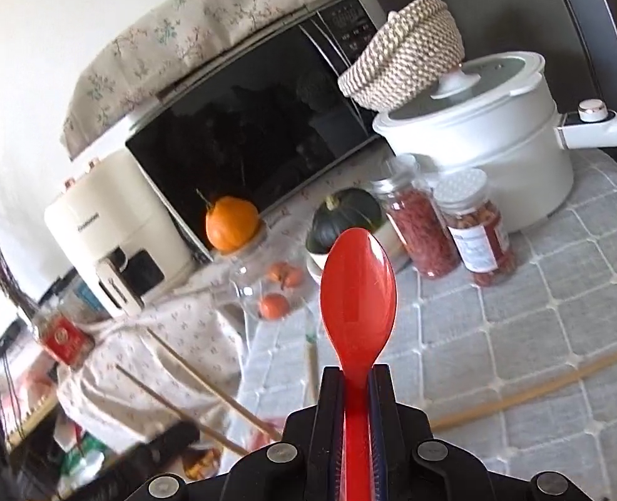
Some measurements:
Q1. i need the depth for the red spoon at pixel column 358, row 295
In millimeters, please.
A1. Looks like 122mm.

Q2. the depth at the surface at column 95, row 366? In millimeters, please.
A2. I'd say 684mm.

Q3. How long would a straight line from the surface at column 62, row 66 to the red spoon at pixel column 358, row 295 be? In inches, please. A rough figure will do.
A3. It's about 39in.

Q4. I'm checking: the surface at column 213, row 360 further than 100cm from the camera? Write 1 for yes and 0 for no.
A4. 0

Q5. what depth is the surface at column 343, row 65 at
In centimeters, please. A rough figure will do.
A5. Estimated at 57cm.

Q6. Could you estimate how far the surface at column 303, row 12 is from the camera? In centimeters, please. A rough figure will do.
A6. The camera is 53cm from the surface at column 303, row 12.

